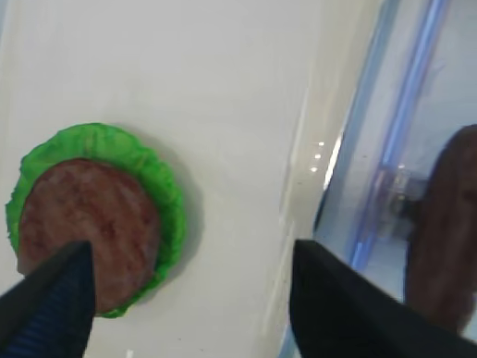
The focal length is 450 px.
Left or right: which way must the jaws travel to line up with the patty at pixel (88, 228)?
left
How far must you still advance to be level with the patty at pixel (88, 228) (meters)? Digits only.
0.126
